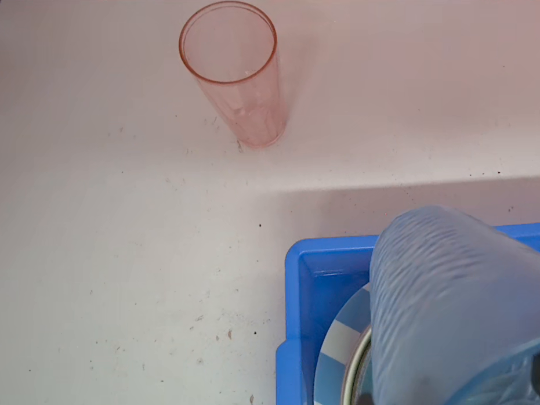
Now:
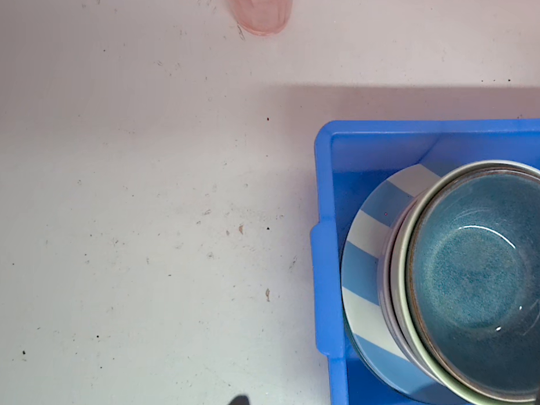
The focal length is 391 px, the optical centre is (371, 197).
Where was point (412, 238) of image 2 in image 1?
[357, 371]
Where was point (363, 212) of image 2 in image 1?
[338, 320]
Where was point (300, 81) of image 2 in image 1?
[291, 188]
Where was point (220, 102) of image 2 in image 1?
[218, 212]
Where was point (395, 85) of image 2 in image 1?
[382, 185]
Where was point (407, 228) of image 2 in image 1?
[353, 359]
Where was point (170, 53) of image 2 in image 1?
[177, 170]
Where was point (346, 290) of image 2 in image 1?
[314, 402]
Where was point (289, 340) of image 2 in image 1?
out of view
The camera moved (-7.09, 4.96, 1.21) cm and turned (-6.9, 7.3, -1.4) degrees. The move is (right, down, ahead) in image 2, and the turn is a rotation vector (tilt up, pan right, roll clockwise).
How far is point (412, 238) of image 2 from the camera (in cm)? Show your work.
Same point in image 1: (357, 371)
Lens distortion: small, but non-square pixels can throw off triangulation
Depth by eye ≈ 25.1 cm
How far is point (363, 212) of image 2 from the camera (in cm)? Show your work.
Same point in image 1: (338, 320)
Lens distortion: small, but non-square pixels can throw off triangulation
Depth by eye ≈ 34.9 cm
